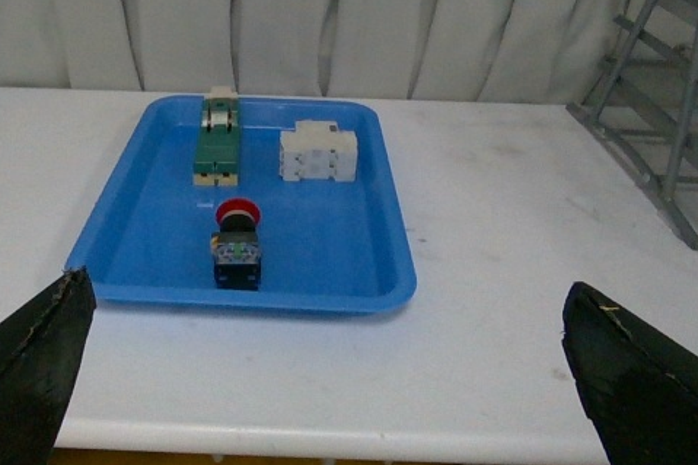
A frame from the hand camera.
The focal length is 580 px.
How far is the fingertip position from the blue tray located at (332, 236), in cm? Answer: about 42.9 centimeters
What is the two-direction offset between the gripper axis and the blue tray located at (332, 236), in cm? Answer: 5.2 centimeters right; 25.7 centimeters down
